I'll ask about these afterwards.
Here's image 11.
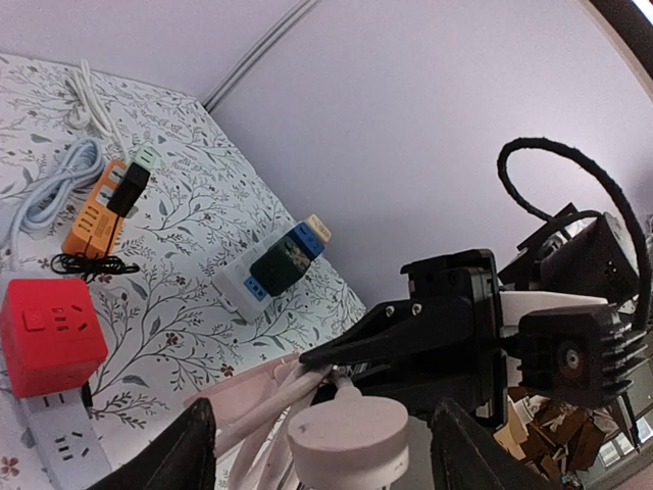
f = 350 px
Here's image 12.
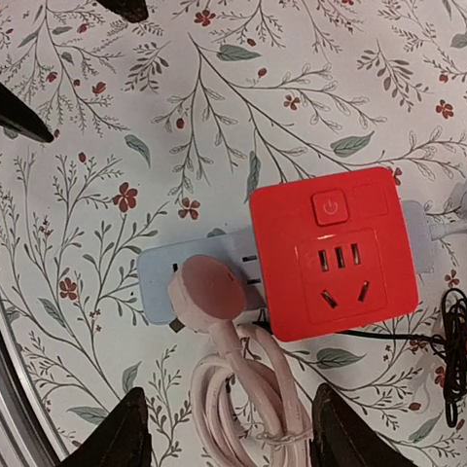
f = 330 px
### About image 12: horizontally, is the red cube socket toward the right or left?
right

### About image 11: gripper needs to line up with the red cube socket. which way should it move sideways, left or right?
left

